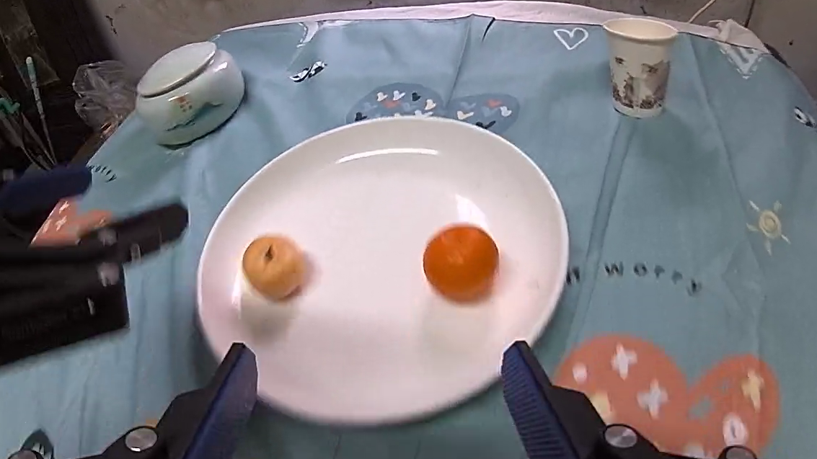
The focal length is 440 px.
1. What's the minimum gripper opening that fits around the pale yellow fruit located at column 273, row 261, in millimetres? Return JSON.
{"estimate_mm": 41}
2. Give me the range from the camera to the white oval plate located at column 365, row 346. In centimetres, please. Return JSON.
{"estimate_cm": 27}
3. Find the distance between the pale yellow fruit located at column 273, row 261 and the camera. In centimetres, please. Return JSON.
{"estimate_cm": 29}
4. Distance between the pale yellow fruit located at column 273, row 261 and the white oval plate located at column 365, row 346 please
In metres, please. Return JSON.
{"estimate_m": 0.08}
